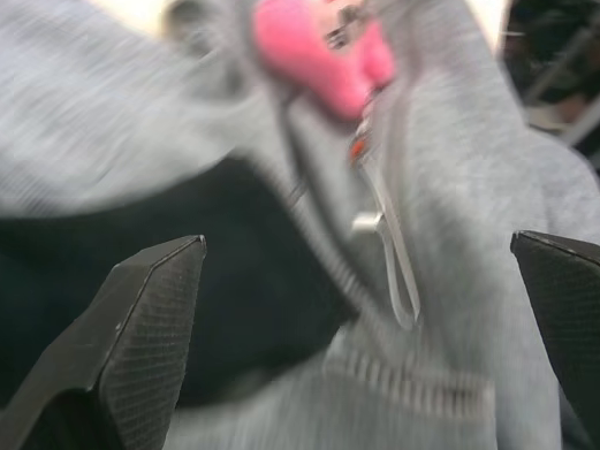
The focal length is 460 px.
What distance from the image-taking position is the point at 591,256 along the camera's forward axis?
7.8 centimetres

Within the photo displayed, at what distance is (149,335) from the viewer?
72 mm

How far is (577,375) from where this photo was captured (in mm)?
79

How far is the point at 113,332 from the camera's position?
0.210 feet

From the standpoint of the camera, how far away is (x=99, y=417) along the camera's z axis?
0.059 meters

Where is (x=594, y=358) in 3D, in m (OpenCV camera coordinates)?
(0.049, 0.022, 0.074)

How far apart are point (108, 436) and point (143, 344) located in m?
0.014

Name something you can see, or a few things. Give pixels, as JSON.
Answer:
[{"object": "white cord", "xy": [400, 256]}]

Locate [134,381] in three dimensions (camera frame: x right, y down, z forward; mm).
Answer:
(-24, 23, 67)

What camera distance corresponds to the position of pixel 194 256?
0.320 feet

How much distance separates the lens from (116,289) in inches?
2.88

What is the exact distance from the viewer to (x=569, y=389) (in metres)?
0.082
